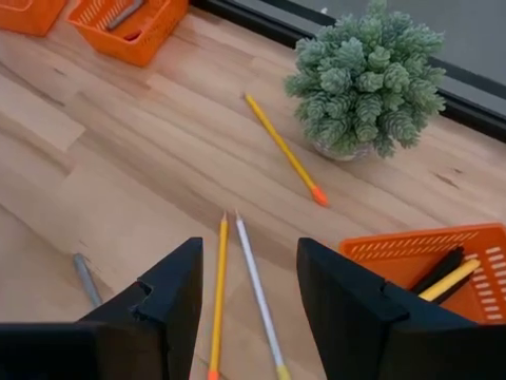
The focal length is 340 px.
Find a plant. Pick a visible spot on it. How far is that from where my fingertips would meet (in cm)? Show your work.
Where the fingertips would meet: pixel (255, 250), depth: about 10.9 cm
Plant: pixel (366, 80), depth: about 28.9 cm
Forward = object depth - fingertip depth = 28.9 - 10.9 = 18.0 cm
Right of the fingertips: about 11.2 cm
Down from the fingertips: about -11.3 cm
Straight-line distance = sqrt(forward^2 + right^2 + down^2) = sqrt(18.0^2 + 11.2^2 + (-11.3)^2) = 24.0 cm
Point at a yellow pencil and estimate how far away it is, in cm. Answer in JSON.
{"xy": [316, 193], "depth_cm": 38.1}
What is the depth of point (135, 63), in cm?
46.9
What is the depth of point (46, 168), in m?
0.419
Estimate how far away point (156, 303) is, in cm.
6.5
